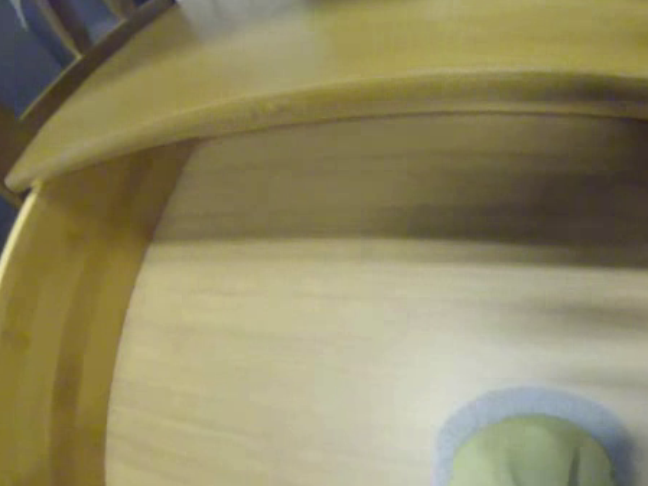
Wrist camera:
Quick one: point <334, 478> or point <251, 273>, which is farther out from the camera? point <251, 273>
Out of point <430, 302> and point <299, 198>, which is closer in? point <430, 302>
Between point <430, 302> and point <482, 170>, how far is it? 8.4 centimetres
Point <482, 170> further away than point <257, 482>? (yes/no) yes
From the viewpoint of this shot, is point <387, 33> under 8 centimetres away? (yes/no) no
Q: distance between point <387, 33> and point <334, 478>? 19.0 centimetres
